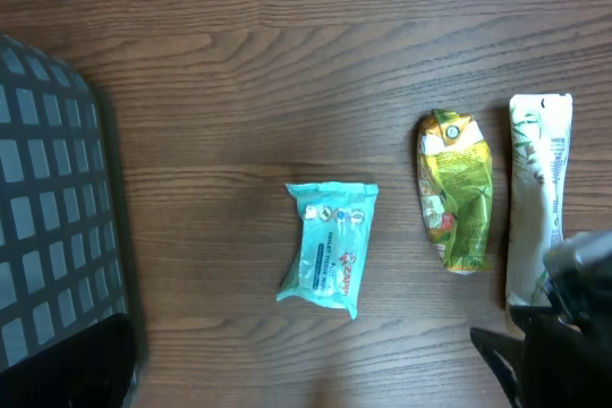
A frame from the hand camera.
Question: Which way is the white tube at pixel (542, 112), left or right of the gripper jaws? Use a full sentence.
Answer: Relative to my fingers, the white tube at pixel (542, 112) is on my right.

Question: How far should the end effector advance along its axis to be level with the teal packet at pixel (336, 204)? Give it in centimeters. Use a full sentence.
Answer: The along-axis distance from the fingertips to the teal packet at pixel (336, 204) works out to 23.6 cm.

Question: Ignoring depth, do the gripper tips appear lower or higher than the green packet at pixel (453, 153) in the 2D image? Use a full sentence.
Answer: In the 2D image, the gripper tips appear lower than the green packet at pixel (453, 153).

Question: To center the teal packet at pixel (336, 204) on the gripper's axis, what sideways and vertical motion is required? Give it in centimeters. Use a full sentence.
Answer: The in-plane displacement from the gripper axis to the teal packet at pixel (336, 204) amounts to 1.2 cm right and 7.7 cm down.

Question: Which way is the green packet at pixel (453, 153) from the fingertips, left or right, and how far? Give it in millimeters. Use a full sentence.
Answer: Laterally, the green packet at pixel (453, 153) lies away from the gripper tips by 104 mm right.

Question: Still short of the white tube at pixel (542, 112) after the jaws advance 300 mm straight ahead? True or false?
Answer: False

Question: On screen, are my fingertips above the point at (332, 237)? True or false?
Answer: False.

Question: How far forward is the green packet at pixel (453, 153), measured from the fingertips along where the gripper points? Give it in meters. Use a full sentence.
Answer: The remaining forward travel before the fingers are even with the green packet at pixel (453, 153) is 0.210 m.

